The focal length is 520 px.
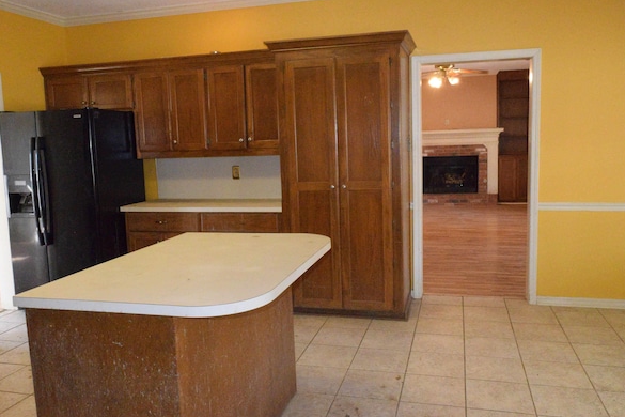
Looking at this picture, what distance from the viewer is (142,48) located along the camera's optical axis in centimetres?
481

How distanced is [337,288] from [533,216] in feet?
5.47

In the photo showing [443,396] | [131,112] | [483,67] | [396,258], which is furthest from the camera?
[483,67]

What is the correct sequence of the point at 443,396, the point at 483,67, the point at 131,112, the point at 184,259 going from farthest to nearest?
the point at 483,67 > the point at 131,112 > the point at 443,396 > the point at 184,259

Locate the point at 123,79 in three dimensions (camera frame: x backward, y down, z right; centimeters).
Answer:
(-452, -112, -165)

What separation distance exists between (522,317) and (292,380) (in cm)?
205

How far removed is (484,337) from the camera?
11.5ft

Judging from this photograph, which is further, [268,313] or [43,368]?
[268,313]

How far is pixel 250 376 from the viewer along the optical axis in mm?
2208

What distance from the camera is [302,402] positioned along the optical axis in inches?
105

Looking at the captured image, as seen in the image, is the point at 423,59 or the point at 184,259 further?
the point at 423,59

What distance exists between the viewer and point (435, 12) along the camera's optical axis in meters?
4.08

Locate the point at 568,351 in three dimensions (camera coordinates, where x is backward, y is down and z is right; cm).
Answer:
(-321, 89, 160)

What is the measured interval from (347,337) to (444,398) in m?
1.00

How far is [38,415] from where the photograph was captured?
1.90 metres

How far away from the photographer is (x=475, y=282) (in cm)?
482

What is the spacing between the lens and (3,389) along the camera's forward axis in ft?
9.68

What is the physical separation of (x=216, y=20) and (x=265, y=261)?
3154 millimetres

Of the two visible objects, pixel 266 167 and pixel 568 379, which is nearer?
pixel 568 379

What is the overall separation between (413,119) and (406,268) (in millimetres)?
1216

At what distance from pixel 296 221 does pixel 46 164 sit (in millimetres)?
2079

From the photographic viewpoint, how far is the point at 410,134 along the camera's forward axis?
13.7ft

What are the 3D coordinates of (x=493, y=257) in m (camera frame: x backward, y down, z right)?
(-5.82, 0.55, 2.04)
